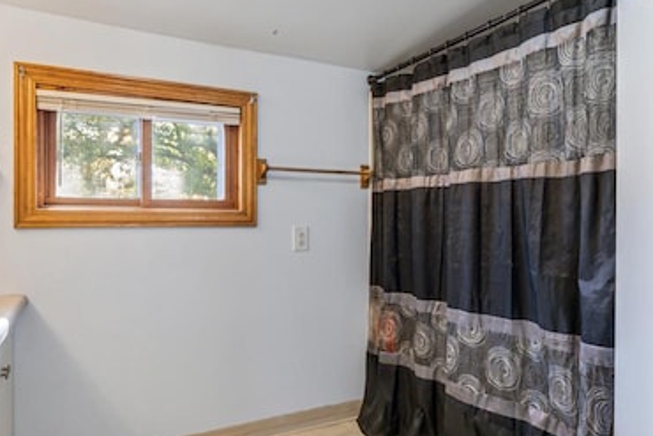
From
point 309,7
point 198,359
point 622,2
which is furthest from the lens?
point 198,359

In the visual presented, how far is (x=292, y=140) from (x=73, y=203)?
1091 mm

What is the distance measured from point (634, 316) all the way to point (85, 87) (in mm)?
2253

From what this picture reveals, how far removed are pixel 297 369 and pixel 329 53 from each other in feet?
5.61

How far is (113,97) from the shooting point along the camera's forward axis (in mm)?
2154

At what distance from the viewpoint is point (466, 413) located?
6.46ft

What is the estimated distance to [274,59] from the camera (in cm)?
247

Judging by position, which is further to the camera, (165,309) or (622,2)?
(165,309)

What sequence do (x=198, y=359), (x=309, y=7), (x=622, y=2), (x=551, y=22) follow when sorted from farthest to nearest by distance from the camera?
1. (x=198, y=359)
2. (x=309, y=7)
3. (x=551, y=22)
4. (x=622, y=2)

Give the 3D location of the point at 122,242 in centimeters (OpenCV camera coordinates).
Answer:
(-93, 11, 217)

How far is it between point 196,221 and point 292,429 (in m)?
1.23

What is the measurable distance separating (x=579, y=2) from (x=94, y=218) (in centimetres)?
208

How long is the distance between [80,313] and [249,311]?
0.77 metres

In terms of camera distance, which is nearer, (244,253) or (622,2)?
(622,2)

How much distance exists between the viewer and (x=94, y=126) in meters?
2.20

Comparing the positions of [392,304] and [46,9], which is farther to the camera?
[392,304]

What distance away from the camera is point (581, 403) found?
1432 mm

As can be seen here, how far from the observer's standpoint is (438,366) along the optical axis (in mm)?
2163

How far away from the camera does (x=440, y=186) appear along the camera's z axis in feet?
7.06

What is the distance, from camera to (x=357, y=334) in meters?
2.68

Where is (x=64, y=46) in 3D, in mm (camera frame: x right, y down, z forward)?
(-1132, -744, 2057)

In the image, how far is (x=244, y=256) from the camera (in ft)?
7.90

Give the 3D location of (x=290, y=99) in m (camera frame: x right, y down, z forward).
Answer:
(-0.19, -0.64, 2.51)
